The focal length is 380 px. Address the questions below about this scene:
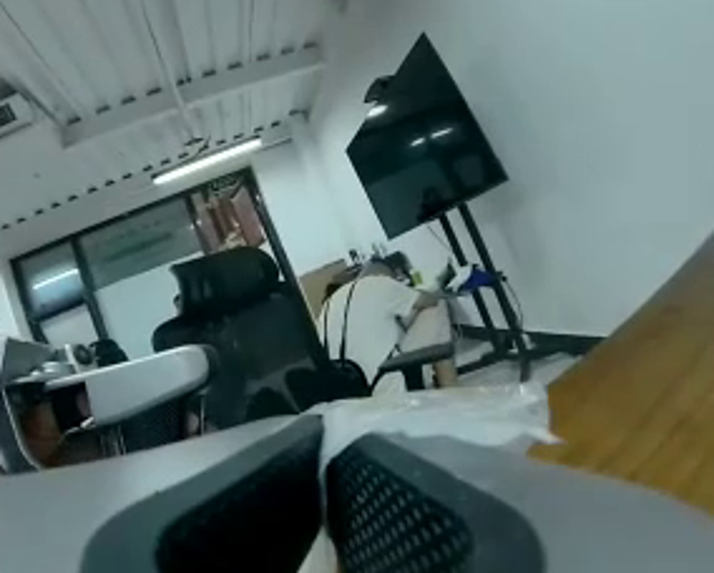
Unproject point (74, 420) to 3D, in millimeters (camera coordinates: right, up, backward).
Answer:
(-162, -85, -188)

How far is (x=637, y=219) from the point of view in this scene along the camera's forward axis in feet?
4.076

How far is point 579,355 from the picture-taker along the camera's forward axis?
71.42 inches

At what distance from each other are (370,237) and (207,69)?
219.7cm

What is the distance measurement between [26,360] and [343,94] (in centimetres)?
323.1

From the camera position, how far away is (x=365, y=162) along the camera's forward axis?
221.9 centimetres

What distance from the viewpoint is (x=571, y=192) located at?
146.5 centimetres

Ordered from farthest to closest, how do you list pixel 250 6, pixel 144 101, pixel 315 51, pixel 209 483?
1. pixel 315 51
2. pixel 144 101
3. pixel 250 6
4. pixel 209 483

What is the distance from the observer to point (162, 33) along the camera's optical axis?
192.7cm

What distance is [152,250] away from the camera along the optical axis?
3.876 meters

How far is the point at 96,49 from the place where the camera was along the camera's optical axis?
5.761ft

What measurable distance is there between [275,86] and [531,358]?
311.9 centimetres

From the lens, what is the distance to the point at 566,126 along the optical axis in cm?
132.7

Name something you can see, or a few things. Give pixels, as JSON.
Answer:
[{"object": "bag", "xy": [458, 415]}]

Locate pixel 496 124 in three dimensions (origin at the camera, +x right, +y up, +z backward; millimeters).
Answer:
(682, 755, -1653)

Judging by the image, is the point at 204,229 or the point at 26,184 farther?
the point at 204,229

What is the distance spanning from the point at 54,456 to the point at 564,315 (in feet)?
6.753

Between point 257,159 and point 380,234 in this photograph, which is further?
point 257,159
